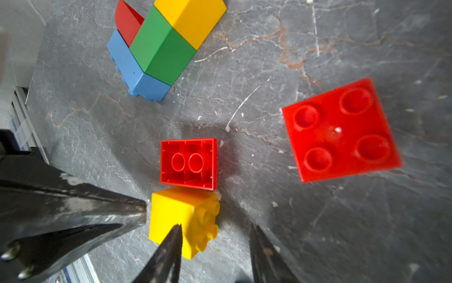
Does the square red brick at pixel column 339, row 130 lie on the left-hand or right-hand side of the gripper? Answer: Hmm, right.
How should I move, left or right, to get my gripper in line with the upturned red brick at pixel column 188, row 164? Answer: I'd say left.
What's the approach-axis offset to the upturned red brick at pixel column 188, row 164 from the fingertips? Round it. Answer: Approx. 0.03 m.
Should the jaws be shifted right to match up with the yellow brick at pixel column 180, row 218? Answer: no
